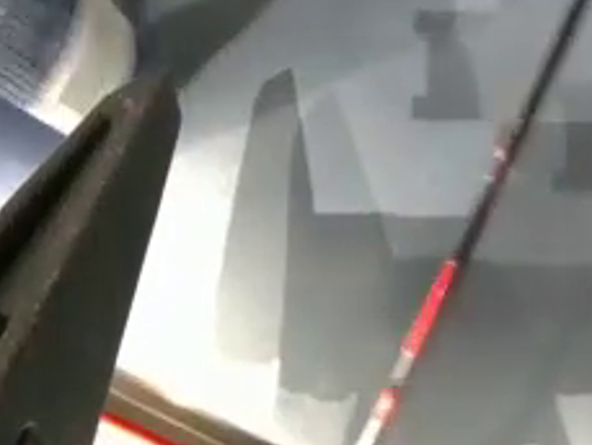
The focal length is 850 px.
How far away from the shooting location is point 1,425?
0.078 m

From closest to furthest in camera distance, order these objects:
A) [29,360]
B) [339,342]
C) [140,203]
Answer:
[29,360]
[140,203]
[339,342]

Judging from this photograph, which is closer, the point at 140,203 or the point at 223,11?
the point at 140,203

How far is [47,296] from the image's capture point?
0.086 m

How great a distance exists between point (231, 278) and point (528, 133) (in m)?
0.069

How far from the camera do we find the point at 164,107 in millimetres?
118

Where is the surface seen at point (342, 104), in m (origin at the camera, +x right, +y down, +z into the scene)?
(0.010, -0.025, 0.182)

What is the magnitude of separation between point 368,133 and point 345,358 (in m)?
0.046

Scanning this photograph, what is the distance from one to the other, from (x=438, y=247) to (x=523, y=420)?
39 millimetres

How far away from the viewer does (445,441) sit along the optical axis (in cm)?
17.2

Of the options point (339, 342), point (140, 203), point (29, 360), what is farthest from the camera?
point (339, 342)

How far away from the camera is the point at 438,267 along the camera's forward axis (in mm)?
177

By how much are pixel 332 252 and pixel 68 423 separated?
91mm

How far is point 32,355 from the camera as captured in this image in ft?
0.273

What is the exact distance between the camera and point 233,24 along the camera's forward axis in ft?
0.610

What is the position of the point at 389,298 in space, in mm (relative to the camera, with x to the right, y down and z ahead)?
(19, 15, 176)

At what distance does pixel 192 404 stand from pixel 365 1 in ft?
0.298

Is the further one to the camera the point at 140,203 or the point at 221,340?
the point at 221,340

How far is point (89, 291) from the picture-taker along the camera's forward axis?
96mm

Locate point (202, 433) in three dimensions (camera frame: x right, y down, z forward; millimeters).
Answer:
(-17, 40, 176)

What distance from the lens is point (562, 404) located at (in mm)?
171

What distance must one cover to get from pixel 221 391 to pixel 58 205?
0.286 feet

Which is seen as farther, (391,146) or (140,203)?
(391,146)
